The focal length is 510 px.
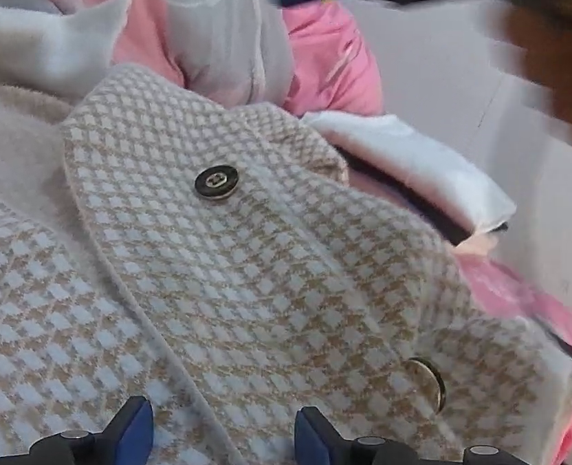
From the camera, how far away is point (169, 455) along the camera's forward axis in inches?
5.51

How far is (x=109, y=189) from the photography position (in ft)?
0.86

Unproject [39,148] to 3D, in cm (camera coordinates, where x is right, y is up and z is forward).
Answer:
(-16.9, 6.3, 32.4)

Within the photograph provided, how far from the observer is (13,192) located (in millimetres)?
255

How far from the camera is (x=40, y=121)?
367 millimetres

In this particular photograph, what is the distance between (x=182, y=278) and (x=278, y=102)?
600mm

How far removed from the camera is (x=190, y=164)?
0.31m

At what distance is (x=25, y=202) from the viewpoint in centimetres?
24.7

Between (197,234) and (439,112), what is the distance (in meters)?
1.39

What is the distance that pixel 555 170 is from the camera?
131.1 cm

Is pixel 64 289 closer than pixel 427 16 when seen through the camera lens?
Yes

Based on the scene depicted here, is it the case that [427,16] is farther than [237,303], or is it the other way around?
[427,16]

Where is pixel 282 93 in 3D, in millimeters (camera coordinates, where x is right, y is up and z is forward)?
(-2, 213, 770)

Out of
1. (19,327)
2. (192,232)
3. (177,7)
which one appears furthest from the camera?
(177,7)

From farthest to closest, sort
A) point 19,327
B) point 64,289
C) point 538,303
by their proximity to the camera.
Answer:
point 538,303, point 64,289, point 19,327

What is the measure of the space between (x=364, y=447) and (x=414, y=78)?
158.2 centimetres

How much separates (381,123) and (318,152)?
1.027 feet

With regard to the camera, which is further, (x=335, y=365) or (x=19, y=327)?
(x=335, y=365)

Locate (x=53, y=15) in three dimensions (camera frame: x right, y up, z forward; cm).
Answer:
(-21.1, 21.3, 42.0)

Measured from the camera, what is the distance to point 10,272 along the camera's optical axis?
178 millimetres

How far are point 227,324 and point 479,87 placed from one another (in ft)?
4.74

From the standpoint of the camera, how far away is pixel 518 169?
1.37m

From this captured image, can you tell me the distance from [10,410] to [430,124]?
1531 millimetres
